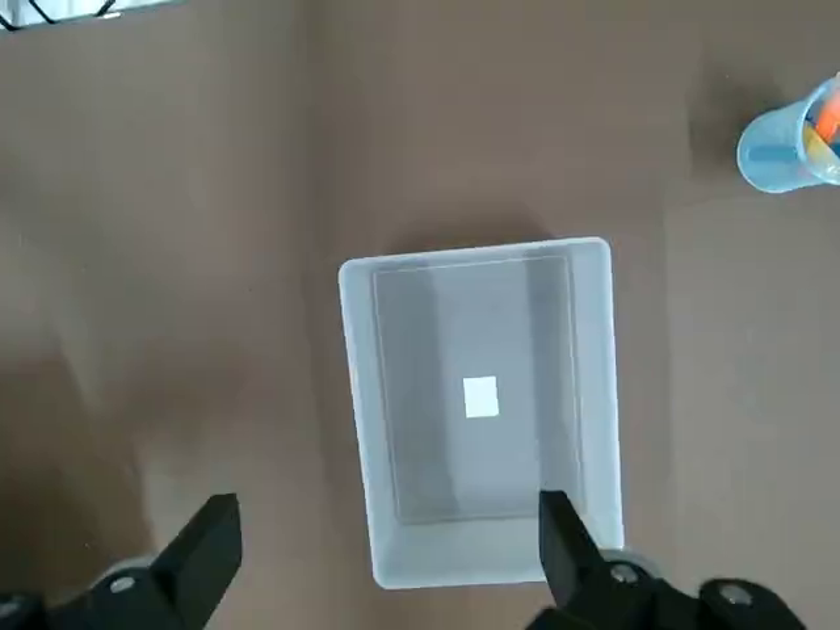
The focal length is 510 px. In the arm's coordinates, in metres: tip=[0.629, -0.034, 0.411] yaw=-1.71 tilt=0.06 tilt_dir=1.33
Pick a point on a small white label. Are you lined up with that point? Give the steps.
Small white label: pixel (479, 390)
Going straight down, the gripper lands at: (438, 326)
Error right in the picture ≈ 0.044 m
Error up in the picture ≈ -0.072 m
Picture right, in the arm's axes = (cos(yaw), sin(yaw)) = (cos(-1.71), sin(-1.71)) = (-0.139, -0.990)
Picture up, in the arm's axes = (-sin(yaw), cos(yaw)) = (0.990, -0.139)
Move = error right * picture right + error up * picture up = 0.044 * (-0.139, -0.990) + (-0.072) * (0.990, -0.139) = (-0.077, -0.034) m
New position = tip + move = (0.629, -0.034) + (-0.077, -0.034) = (0.552, -0.068) m
Distance to move = sqrt((-0.077)^2 + (-0.034)^2) = 0.084 m
Lined up (within 0.02 m)? 0.084 >= 0.02, so no
